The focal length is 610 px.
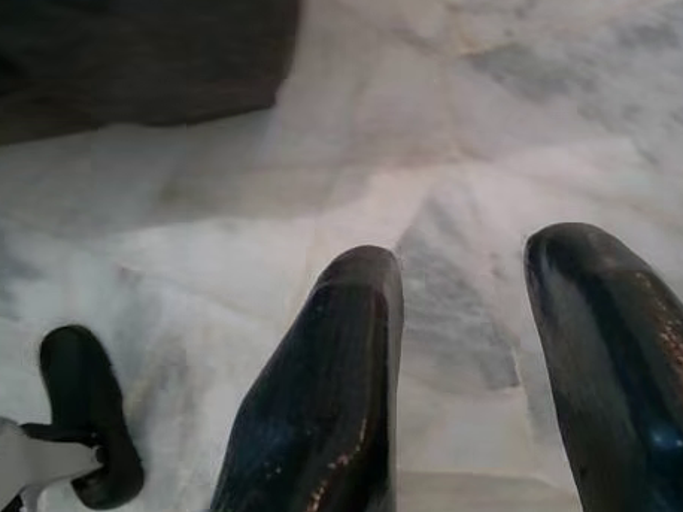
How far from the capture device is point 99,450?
0.63 meters

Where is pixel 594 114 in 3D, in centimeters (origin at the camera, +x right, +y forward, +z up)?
(27.2, 62.7, 15.3)

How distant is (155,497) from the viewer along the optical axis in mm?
652

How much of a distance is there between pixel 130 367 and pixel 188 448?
0.344ft

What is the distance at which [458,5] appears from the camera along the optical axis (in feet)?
2.09

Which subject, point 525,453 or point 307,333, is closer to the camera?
point 307,333

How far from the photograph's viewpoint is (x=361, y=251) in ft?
0.29

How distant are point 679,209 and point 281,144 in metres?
0.43

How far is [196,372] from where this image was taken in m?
0.65

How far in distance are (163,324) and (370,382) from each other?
61.9 centimetres

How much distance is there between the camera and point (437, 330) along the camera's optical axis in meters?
0.63

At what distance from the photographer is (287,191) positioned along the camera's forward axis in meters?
0.64

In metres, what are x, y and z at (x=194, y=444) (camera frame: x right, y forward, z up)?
(-0.154, 0.648, -0.197)

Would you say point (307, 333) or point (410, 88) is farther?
point (410, 88)

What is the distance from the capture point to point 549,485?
615mm

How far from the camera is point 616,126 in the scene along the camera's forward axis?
62.6cm

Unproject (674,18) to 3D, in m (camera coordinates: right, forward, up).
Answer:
(0.362, 0.623, 0.258)

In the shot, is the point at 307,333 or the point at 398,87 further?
the point at 398,87

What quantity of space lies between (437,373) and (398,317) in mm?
573

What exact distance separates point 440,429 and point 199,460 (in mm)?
256

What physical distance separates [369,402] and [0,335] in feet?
2.32
